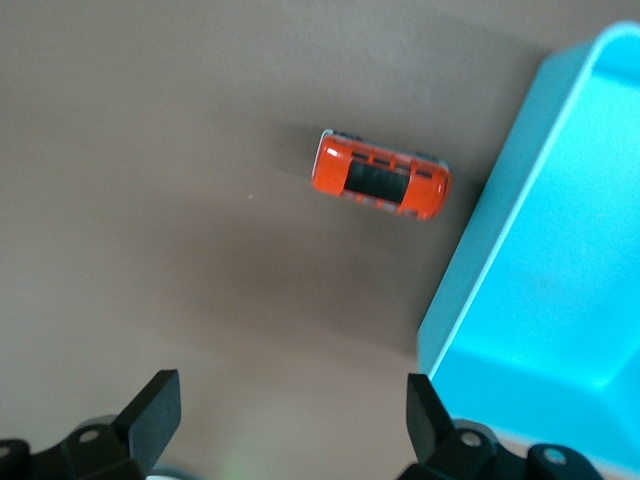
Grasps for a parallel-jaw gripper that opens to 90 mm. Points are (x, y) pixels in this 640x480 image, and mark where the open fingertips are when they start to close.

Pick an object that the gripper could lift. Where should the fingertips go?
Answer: [[370, 208], [393, 135]]

